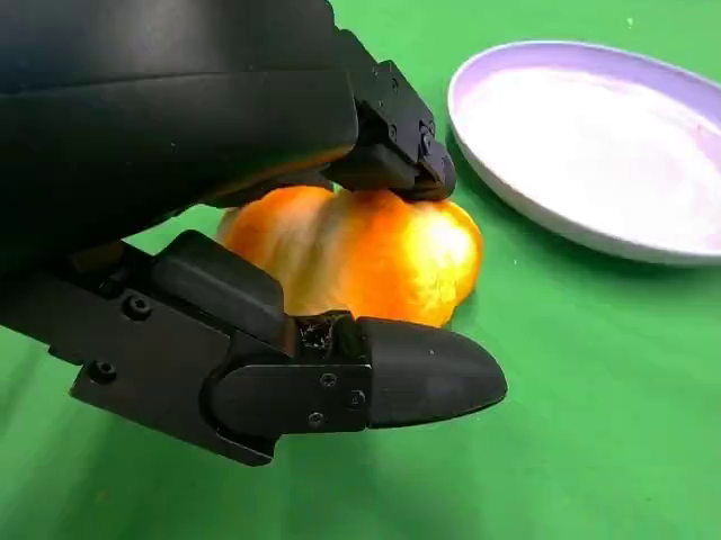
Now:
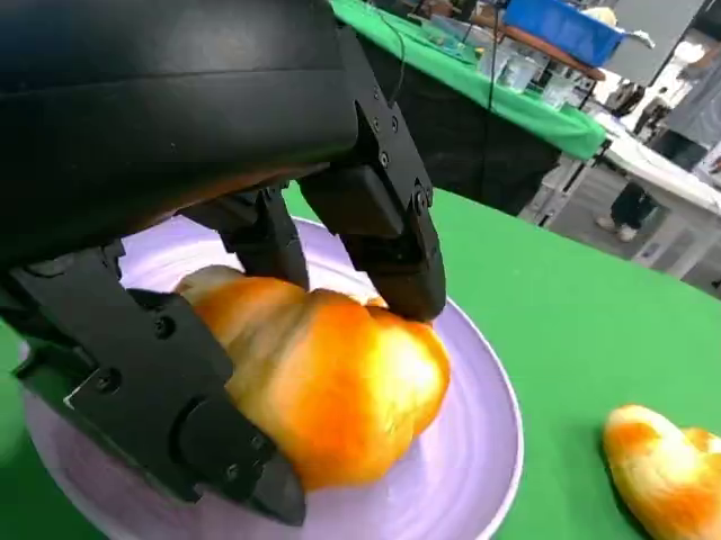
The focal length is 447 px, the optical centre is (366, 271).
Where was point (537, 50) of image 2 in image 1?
out of view
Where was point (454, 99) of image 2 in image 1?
out of view
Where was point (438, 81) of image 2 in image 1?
out of view
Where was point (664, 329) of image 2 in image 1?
out of view
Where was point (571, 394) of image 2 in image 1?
out of view
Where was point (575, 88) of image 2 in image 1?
out of view
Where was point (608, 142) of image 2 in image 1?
out of view
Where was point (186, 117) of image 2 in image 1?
on the gripper
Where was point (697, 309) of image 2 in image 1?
out of view
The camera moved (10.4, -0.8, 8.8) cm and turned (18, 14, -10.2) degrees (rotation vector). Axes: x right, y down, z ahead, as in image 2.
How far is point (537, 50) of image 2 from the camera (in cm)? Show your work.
Same point in image 1: out of view, so can't triangulate
Depth ≈ 87.6 cm
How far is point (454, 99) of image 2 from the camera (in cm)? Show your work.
Same point in image 1: out of view, so can't triangulate
Depth ≈ 84.4 cm
